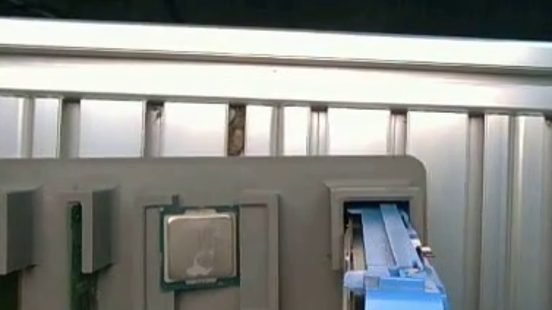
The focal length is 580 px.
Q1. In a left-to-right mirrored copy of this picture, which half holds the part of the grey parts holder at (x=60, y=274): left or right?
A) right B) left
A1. A) right

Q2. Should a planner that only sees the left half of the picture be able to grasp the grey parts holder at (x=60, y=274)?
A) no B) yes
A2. B) yes

